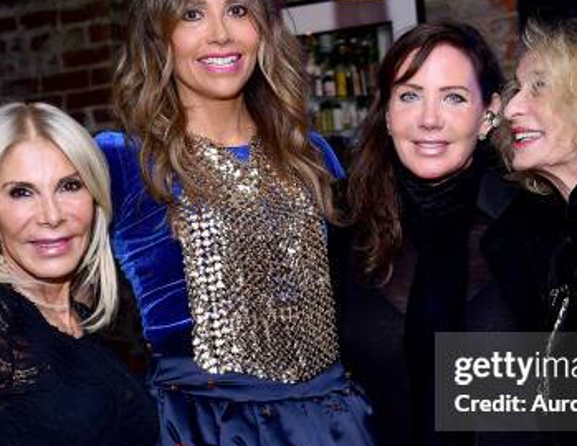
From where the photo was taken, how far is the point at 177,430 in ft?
5.28

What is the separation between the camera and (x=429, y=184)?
182 centimetres

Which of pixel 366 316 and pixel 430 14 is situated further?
pixel 430 14

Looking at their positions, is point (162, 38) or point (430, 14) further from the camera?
point (430, 14)

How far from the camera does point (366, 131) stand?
76.6 inches

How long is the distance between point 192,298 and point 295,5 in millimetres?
3065

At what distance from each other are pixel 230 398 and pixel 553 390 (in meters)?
0.48

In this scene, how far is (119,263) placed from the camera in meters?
1.82

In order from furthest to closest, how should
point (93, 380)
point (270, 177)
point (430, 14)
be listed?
point (430, 14)
point (270, 177)
point (93, 380)

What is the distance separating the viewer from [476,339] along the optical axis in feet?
5.63

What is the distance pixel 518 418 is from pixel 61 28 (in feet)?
11.8

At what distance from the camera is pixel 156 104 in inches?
73.3

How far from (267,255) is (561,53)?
21.9 inches

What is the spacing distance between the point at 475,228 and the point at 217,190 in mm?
424

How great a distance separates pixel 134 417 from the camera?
5.16ft

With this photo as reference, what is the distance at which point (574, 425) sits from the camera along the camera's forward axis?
60.9 inches

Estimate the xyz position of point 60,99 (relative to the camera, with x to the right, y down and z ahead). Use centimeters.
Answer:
(-99, -53, 485)

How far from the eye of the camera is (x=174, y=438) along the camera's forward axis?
5.27 ft

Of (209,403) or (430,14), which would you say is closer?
(209,403)

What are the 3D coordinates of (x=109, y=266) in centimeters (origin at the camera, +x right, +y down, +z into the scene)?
(-28, 7, 173)

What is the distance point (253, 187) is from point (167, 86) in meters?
0.24

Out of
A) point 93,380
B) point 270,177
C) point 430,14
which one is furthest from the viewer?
point 430,14

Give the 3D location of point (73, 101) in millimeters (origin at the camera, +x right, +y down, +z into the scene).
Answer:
(-927, -524, 4815)
